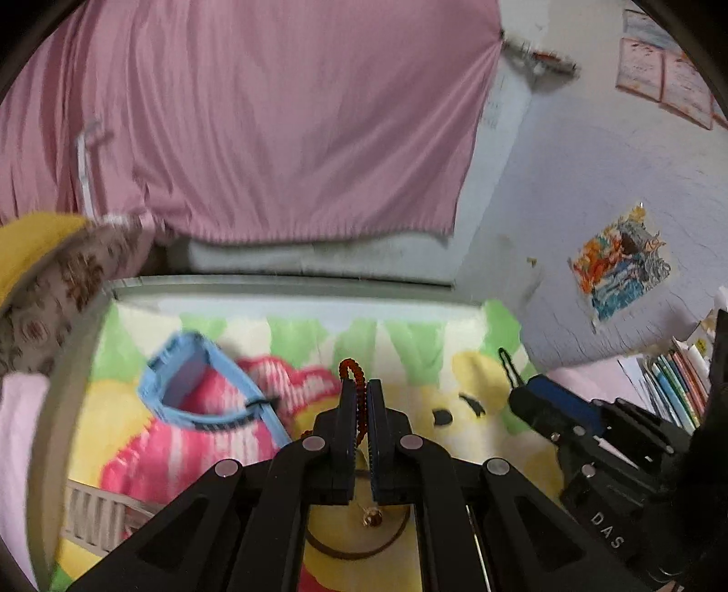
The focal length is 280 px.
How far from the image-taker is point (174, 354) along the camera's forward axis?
0.408 ft

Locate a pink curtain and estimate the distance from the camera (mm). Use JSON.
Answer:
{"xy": [273, 114], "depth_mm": 716}

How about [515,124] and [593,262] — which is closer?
[593,262]

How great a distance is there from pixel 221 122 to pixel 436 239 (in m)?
1.03

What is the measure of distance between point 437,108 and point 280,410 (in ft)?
3.49

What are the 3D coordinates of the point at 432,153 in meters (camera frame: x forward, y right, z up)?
(0.887, 0.268, 0.609)

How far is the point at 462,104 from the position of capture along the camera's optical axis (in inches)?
29.69

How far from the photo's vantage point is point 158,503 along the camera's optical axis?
96 mm

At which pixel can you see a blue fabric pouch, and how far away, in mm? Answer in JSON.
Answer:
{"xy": [199, 382], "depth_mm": 153}

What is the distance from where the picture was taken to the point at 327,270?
1.24 meters

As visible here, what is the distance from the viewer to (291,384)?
17.6 cm

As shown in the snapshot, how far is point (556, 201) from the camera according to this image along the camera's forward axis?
0.78 m

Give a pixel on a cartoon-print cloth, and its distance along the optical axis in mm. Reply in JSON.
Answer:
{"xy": [469, 378], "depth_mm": 213}

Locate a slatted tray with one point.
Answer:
(98, 514)

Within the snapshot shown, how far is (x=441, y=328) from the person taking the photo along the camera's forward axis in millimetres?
249

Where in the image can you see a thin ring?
(372, 518)

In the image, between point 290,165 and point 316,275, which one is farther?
point 316,275

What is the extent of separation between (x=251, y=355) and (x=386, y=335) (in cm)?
10.7

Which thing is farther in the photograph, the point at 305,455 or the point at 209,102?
the point at 209,102

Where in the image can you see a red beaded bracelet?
(356,375)

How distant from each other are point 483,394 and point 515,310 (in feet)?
3.29

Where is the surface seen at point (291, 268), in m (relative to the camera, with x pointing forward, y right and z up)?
(1.191, -0.299, 0.214)

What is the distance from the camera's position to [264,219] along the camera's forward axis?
0.99 meters
